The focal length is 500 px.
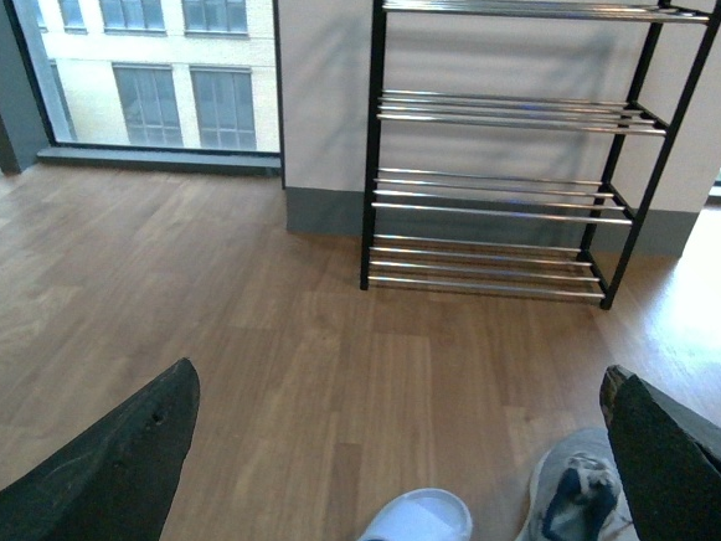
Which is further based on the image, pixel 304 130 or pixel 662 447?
pixel 304 130

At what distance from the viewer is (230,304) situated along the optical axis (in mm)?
938

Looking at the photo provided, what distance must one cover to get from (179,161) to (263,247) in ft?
1.911

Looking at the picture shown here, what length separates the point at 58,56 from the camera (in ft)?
5.645

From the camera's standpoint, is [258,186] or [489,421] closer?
[489,421]

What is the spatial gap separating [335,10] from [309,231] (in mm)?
487

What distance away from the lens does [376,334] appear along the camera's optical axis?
877mm

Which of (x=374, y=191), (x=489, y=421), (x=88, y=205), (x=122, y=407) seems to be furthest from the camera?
(x=88, y=205)

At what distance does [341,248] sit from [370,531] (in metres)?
0.690

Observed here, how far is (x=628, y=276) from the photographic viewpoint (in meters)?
1.052

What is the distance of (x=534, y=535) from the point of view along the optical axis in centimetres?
54.5

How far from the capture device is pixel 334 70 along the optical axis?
998mm

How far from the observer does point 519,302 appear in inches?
37.98

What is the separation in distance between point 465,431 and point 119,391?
52.2 cm

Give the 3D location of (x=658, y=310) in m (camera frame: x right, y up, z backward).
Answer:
(0.572, -0.077, -0.956)

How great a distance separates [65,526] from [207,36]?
1.867 meters

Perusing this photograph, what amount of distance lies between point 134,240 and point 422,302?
2.260 feet

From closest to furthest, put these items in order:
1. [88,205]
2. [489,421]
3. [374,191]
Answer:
[489,421]
[374,191]
[88,205]

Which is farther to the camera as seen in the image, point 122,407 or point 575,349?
point 575,349

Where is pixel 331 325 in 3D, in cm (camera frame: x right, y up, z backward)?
(-5.2, -9.9, -89.4)

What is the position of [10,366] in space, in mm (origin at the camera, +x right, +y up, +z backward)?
(-567, -156, -783)

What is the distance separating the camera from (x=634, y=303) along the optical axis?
0.972 m

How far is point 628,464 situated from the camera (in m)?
0.090
